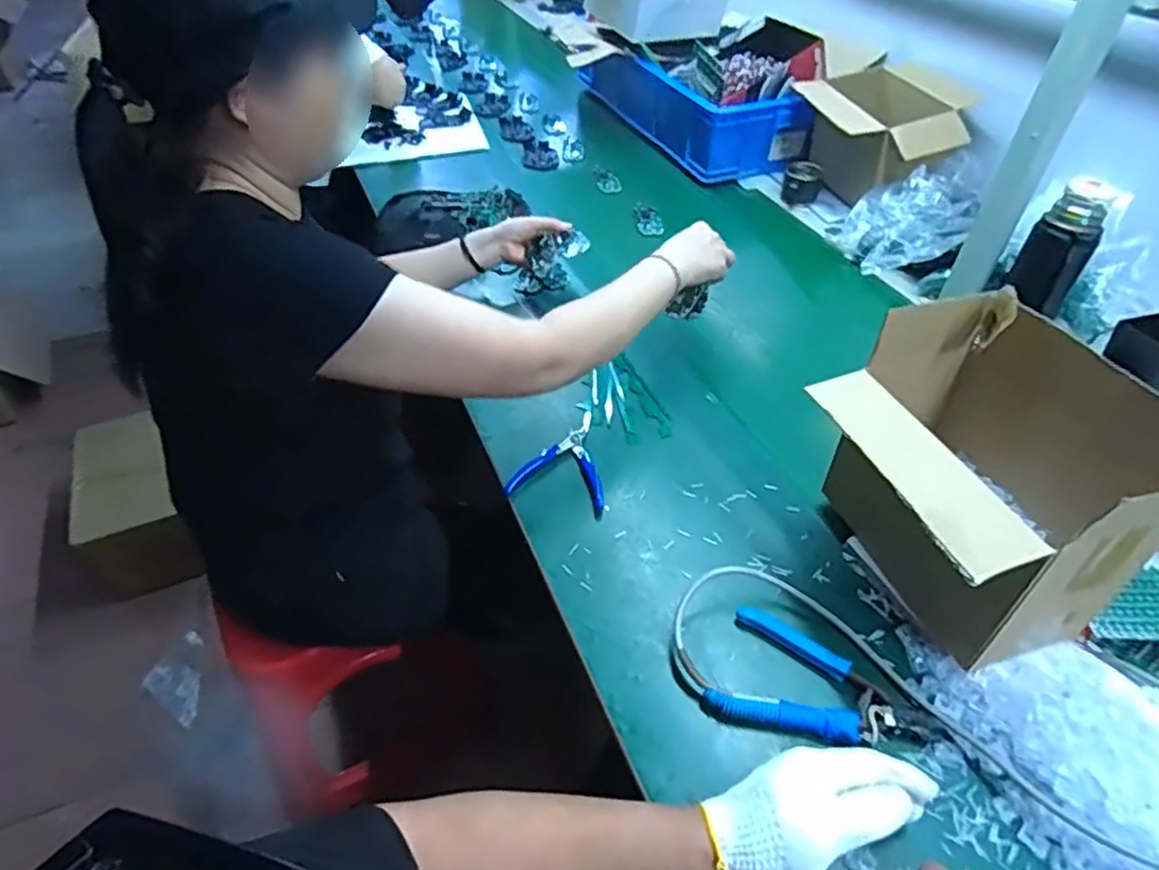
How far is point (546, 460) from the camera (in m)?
0.762
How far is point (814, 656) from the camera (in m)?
0.568
